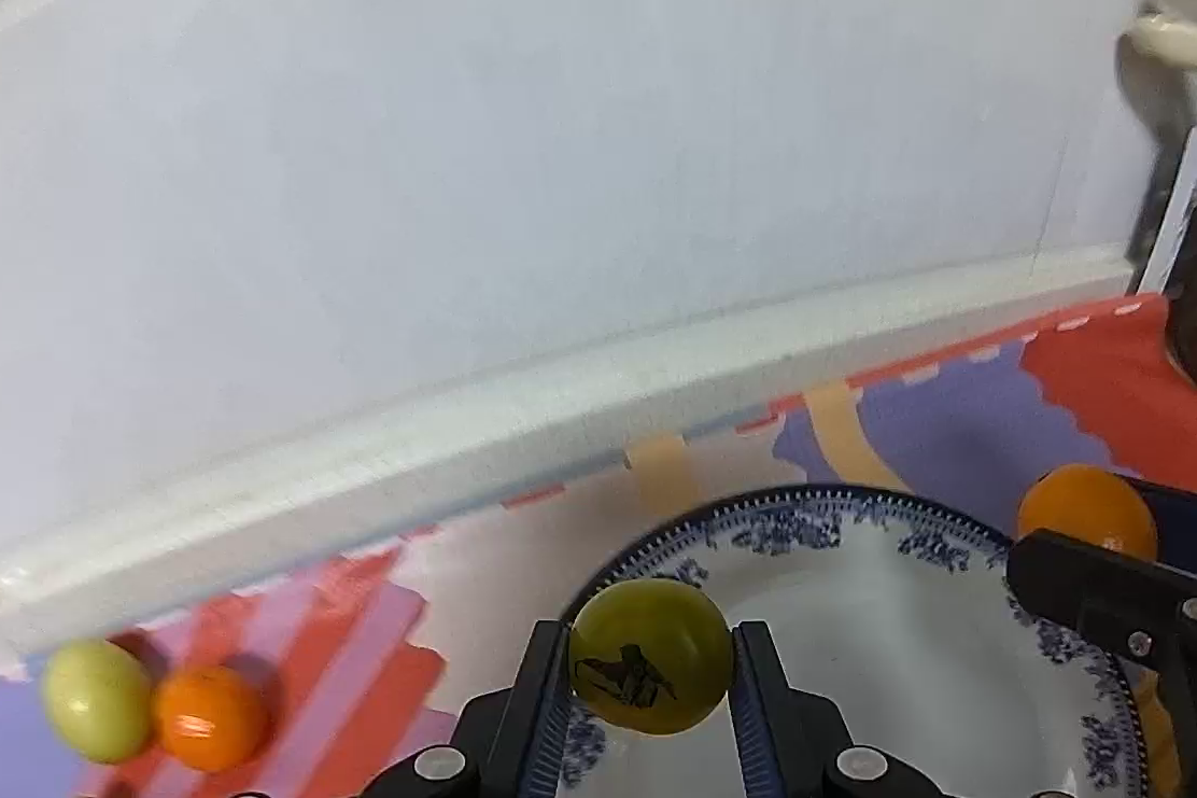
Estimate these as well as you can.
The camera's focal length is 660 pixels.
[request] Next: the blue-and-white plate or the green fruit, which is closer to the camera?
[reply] The green fruit.
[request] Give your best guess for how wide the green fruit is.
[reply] Roughly 0.027 m.
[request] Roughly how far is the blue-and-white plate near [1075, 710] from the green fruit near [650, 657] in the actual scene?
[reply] Roughly 0.183 m.
